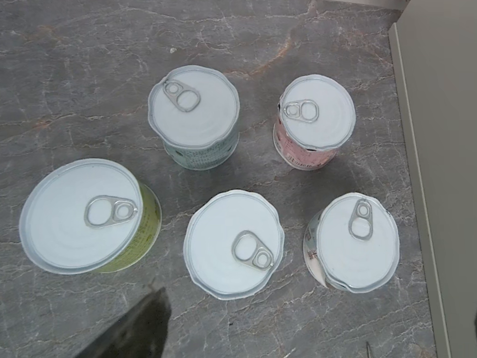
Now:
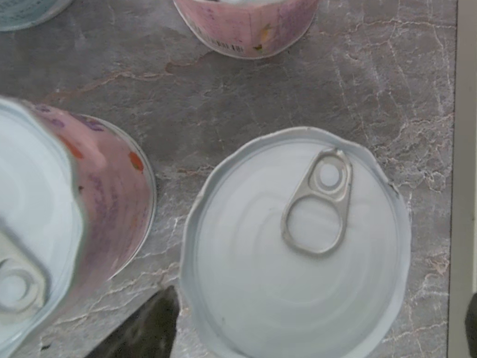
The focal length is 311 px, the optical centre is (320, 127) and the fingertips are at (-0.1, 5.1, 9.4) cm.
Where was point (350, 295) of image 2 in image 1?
[377, 253]
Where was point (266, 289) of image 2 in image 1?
[346, 253]
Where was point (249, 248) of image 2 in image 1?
[338, 237]
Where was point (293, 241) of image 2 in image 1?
[353, 233]
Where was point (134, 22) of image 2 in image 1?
[259, 159]
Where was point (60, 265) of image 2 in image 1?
[277, 250]
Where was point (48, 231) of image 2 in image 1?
[271, 238]
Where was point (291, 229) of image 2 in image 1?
[352, 229]
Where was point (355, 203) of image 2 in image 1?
[374, 218]
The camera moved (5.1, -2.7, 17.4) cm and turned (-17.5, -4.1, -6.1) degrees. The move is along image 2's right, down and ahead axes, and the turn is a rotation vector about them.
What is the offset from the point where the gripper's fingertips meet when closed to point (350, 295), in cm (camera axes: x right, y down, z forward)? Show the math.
Match in image 1: (377, 253)
Lens distortion: small
With the camera's turn undone = (377, 253) rotated by (17.5, 4.1, 6.1) degrees = (387, 159)
Parallax in y = 159 - 295 = -136 px
Pixels from centre = 159 - 127 = 32 px
Depth = (focal length · move down - pixels from centre · move ahead) / parallax = (311 · (-2.7) - 32 · 17.4) / (-136) = (-839.7 - 556.8) / (-136) = -1396.5 / (-136) = 10.3 cm
Right of the camera ≈ 1.0 cm
Down from the camera ≈ 5.2 cm
From the fingertips = (right, down, depth) - fingertips = (1.0, 5.2, 10.3) - (-0.1, 5.1, 9.4) = (1.1, 0.1, 0.9) cm
Between the fingers? maybe
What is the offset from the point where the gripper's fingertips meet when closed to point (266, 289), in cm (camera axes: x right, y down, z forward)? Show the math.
Match in image 1: (346, 253)
Lens distortion: small
With the camera's turn undone = (346, 253) rotated by (17.5, 4.1, 6.1) degrees = (358, 155)
Parallax in y = 155 - 289 = -134 px
Pixels from centre = 155 - 127 = 28 px
Depth = (focal length · move down - pixels from centre · move ahead) / parallax = (311 · (-2.7) - 28 · 17.4) / (-134) = (-839.7 - 487.2) / (-134) = -1326.9 / (-134) = 9.9 cm
Right of the camera ≈ -1.7 cm
Down from the camera ≈ 4.8 cm
From the fingertips = (right, down, depth) - fingertips = (-1.7, 4.8, 9.9) - (-0.1, 5.1, 9.4) = (-1.6, -0.3, 0.5) cm
Between the fingers? maybe
